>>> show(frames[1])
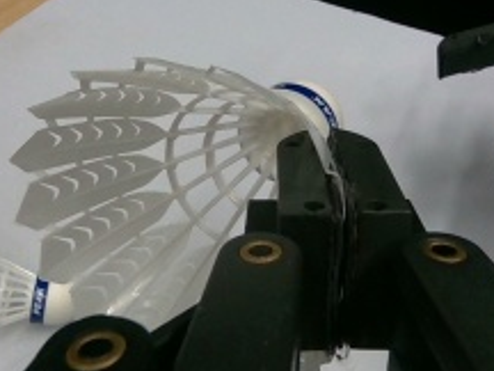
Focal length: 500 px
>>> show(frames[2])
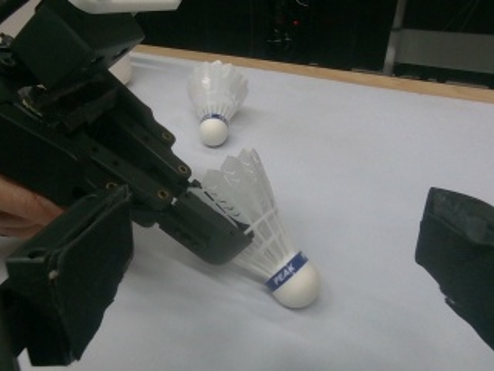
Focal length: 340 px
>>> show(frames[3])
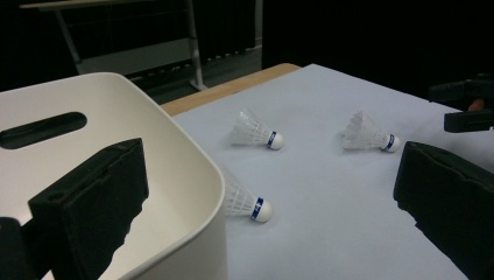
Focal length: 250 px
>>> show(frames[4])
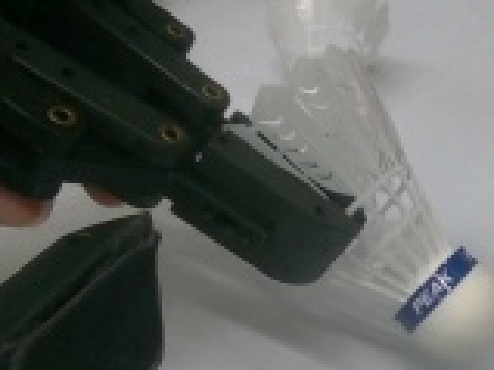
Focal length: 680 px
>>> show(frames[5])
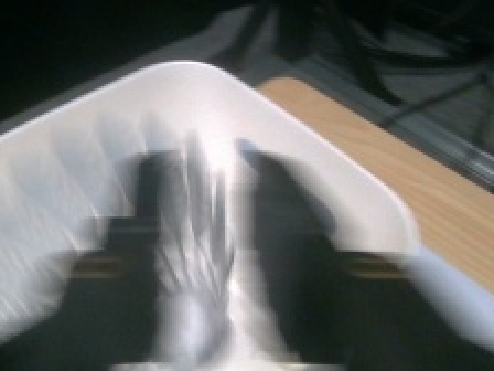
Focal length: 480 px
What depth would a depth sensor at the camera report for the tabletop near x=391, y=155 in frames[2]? 0.292 meters
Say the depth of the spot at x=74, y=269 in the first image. 0.163 meters
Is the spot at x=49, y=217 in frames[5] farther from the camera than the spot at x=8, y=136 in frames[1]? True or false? False
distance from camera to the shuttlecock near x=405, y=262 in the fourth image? 0.161 meters
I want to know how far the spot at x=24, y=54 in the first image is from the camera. 0.393 meters
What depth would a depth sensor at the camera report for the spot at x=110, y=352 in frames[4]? 0.081 meters
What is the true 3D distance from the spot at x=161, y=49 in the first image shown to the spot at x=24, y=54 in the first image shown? 0.106 meters
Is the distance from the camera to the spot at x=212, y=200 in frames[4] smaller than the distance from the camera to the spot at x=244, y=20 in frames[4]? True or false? True
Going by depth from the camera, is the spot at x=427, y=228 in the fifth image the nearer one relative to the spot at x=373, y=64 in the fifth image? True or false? True
